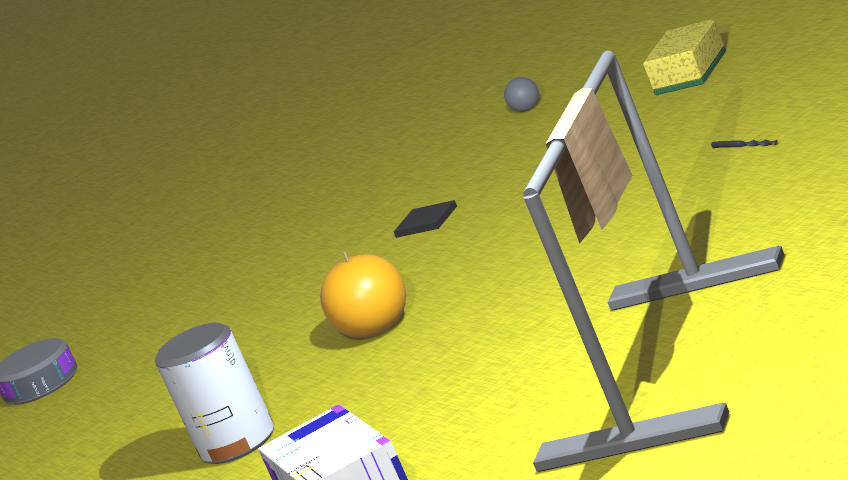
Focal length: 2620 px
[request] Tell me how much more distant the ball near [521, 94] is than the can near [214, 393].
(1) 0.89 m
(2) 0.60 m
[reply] (2)
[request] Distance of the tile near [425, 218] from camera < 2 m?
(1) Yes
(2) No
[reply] (2)
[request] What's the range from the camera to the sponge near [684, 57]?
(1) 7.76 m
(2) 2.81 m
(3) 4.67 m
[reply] (2)
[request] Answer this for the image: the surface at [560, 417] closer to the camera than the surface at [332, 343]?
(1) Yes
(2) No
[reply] (1)
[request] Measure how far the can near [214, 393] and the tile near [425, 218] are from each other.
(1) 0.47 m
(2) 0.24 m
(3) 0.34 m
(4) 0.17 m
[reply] (1)
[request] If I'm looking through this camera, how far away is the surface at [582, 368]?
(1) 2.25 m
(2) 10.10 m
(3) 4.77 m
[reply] (1)
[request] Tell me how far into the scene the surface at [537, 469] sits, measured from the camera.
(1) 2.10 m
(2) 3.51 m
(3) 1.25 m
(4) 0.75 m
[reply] (1)
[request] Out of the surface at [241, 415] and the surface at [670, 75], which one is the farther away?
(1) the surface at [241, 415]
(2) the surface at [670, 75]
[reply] (2)
